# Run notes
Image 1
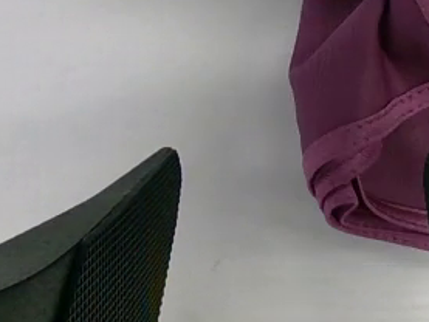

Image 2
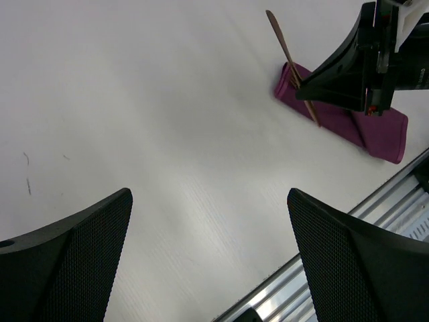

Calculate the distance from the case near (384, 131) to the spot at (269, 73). About 24.1cm, straight-line.
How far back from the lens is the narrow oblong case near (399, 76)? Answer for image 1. It's about 17.0cm away.
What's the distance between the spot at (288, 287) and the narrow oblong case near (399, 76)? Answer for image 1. About 10.4cm.
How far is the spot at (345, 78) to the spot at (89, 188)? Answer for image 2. It's about 37.1cm.
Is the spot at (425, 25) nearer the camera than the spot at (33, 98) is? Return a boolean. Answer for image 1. true
